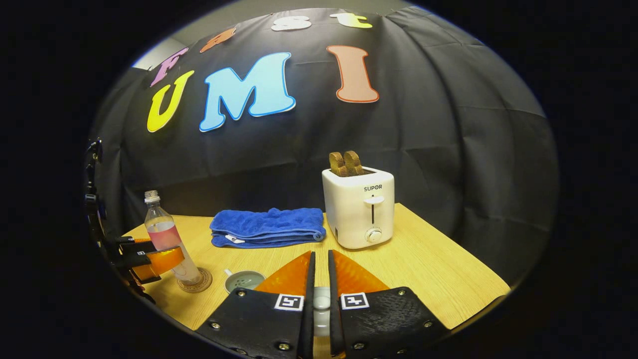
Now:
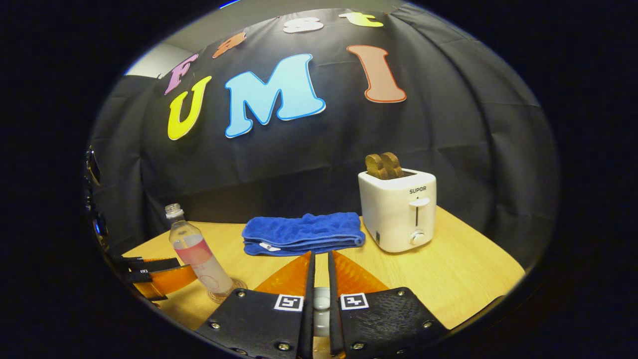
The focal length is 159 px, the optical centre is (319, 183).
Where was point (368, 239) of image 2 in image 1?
[328, 234]
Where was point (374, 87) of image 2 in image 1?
[347, 87]
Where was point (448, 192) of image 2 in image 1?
[415, 193]
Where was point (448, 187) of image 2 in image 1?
[415, 188]
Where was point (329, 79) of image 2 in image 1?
[303, 77]
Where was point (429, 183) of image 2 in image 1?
[386, 181]
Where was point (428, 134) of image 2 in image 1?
[397, 135]
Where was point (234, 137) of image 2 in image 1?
[206, 131]
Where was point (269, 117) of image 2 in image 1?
[241, 113]
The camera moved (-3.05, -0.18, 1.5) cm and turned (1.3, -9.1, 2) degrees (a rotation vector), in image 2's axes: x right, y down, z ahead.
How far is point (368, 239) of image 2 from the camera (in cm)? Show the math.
Same point in image 1: (328, 234)
Lens distortion: too large to triangulate
Depth by eye ~ 35.1 cm
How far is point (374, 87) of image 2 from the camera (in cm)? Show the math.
Same point in image 1: (347, 87)
Lens distortion: too large to triangulate
Depth by eye ~ 40.9 cm
